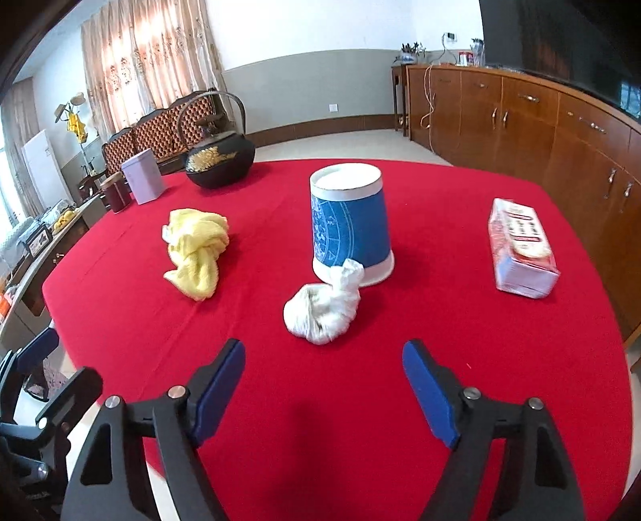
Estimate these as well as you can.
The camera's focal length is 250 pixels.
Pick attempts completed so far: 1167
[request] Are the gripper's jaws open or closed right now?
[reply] The gripper's jaws are open.
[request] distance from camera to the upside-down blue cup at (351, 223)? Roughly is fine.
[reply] 166 mm
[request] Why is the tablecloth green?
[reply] It's red, not green.
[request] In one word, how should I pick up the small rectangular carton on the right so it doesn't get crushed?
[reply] Gently
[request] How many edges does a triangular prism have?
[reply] A triangular prism has nine edges.
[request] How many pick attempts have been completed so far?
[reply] So far, 1167 pick attempts have been completed.
